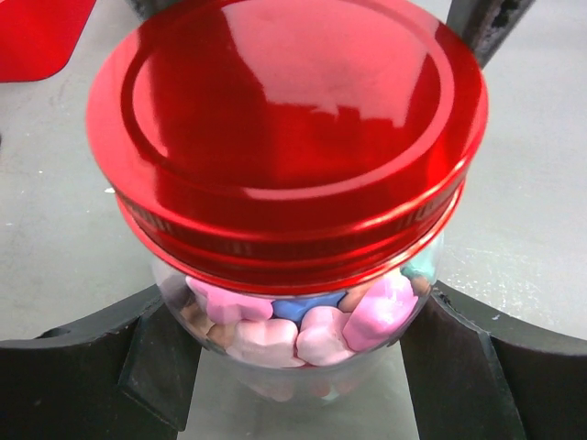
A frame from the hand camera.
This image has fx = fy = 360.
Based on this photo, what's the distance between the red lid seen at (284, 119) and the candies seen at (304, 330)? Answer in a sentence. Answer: My estimate is 1.9 inches.
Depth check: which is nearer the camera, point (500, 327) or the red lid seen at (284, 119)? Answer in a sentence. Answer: Pretty sure it's the red lid seen at (284, 119).
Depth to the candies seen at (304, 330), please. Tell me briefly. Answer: Somewhere near 3.1 inches.
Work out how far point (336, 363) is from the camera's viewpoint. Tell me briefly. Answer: Roughly 3.2 inches from the viewpoint.
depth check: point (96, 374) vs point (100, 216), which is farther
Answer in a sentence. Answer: Point (100, 216) sits farther back.
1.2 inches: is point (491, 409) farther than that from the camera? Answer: Yes
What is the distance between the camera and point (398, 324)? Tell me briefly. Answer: Around 3.1 inches.
